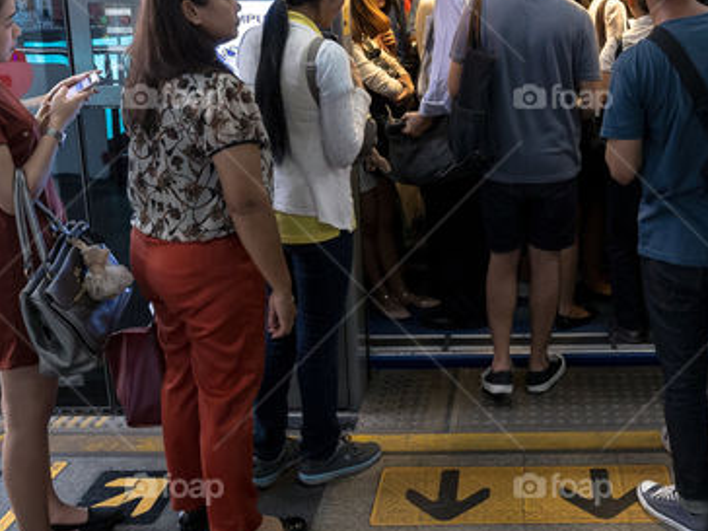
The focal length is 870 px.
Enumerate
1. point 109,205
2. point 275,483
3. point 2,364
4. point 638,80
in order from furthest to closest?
point 109,205 → point 275,483 → point 2,364 → point 638,80

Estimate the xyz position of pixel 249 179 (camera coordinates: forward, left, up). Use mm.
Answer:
(2439, 265, 240)

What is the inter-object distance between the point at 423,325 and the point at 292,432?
81 cm

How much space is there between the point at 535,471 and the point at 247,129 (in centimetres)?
167

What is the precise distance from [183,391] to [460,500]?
1002mm

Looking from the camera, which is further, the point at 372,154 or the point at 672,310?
the point at 372,154

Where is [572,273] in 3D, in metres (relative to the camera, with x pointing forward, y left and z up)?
(3.79, -0.97, -0.03)

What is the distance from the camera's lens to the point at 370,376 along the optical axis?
4066 mm

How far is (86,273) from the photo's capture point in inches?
107

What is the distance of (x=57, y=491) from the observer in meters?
3.55

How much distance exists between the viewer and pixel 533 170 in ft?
10.9

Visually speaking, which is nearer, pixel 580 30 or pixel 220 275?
pixel 220 275

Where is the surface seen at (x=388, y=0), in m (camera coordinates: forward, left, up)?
(4.61, -0.18, 1.42)

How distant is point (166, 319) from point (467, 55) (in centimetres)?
145

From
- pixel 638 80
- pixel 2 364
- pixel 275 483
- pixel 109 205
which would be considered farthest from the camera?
pixel 109 205

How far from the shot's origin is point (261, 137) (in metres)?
2.46

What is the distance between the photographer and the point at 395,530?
9.89 ft

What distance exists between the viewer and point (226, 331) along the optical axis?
105 inches

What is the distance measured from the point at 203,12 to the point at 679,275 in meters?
1.53

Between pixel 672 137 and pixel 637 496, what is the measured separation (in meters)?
1.32

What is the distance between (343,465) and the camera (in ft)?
10.9

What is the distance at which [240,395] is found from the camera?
2727 mm

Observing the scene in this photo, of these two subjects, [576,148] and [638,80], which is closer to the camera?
[638,80]
